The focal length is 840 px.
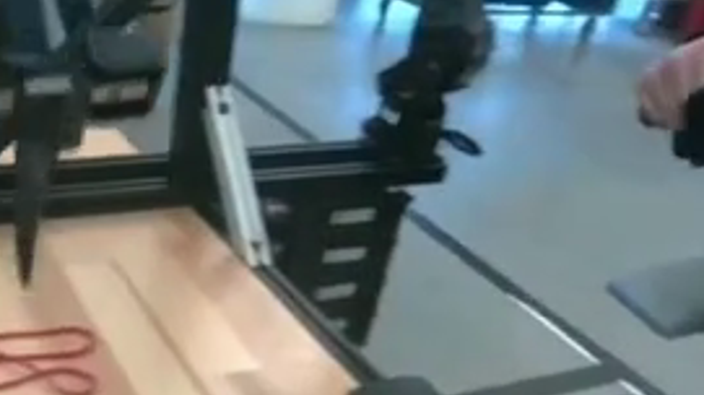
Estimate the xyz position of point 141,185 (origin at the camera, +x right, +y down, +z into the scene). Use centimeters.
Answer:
(-18.1, -1.1, 71.0)

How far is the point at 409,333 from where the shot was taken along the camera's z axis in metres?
2.25

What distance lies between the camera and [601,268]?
112.40 inches

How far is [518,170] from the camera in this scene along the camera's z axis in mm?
3567

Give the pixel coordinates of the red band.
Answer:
(35, 362)

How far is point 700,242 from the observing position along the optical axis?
10.559 ft

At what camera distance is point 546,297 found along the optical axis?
258.8 cm

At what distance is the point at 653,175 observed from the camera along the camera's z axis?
3789 millimetres

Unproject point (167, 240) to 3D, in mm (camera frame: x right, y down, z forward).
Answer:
(-149, 34, 669)

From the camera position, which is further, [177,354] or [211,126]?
[211,126]

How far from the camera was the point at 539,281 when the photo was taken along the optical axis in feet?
8.82

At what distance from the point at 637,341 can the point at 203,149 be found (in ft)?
6.61

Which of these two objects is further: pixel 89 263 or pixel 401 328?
pixel 401 328

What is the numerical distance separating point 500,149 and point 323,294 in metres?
2.99

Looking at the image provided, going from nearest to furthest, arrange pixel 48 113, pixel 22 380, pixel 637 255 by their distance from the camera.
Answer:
1. pixel 48 113
2. pixel 22 380
3. pixel 637 255

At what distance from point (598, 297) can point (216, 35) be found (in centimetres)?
218.5

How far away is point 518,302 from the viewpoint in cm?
243.5

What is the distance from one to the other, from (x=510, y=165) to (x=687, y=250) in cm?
74.7
